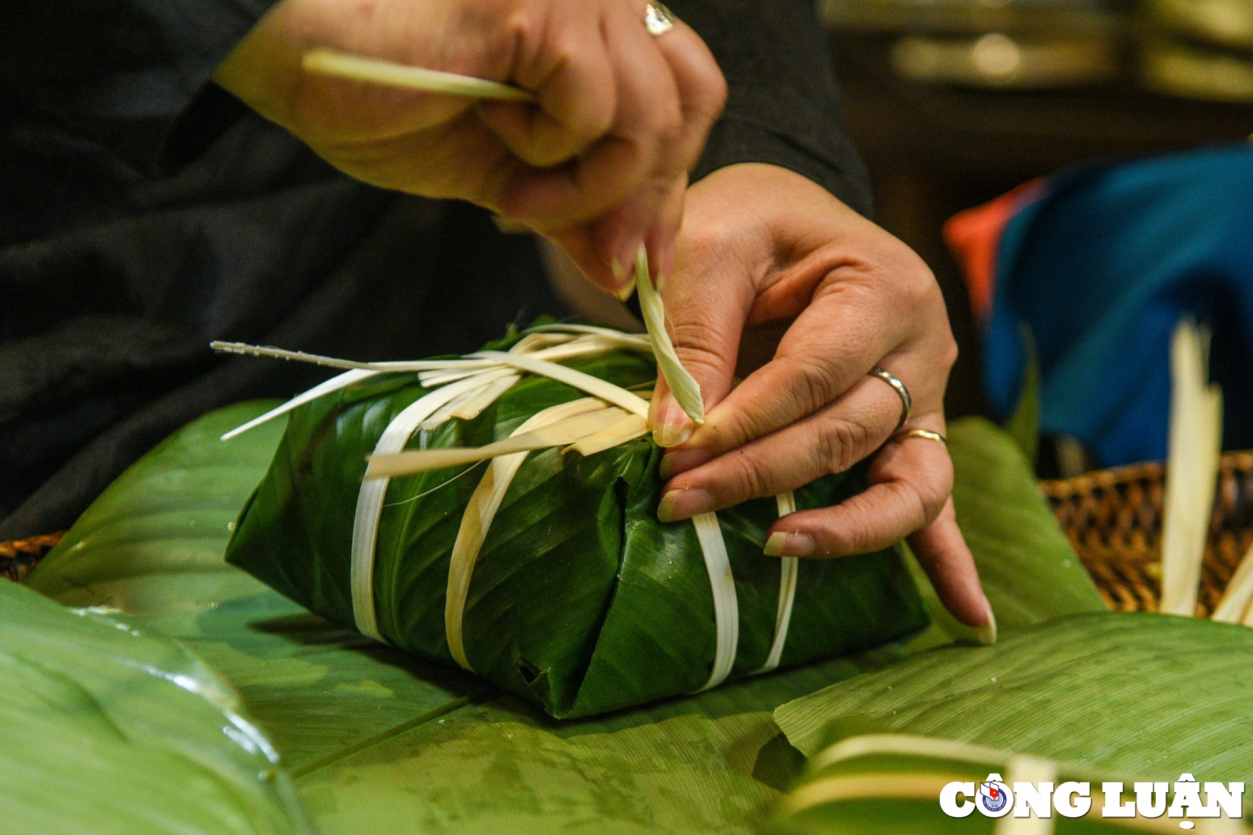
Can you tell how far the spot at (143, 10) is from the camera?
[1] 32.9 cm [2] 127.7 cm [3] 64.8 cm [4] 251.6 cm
[1] 32.9 cm

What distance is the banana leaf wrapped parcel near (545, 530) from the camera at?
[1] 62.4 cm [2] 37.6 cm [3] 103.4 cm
[2] 37.6 cm

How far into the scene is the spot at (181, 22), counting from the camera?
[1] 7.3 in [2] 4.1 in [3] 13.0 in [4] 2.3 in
[3] 13.0 in

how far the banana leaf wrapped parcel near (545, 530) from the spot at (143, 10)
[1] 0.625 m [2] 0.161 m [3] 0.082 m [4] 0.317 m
[2] 0.161 m

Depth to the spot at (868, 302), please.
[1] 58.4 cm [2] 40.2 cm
[2] 40.2 cm

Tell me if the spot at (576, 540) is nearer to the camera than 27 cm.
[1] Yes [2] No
[2] No

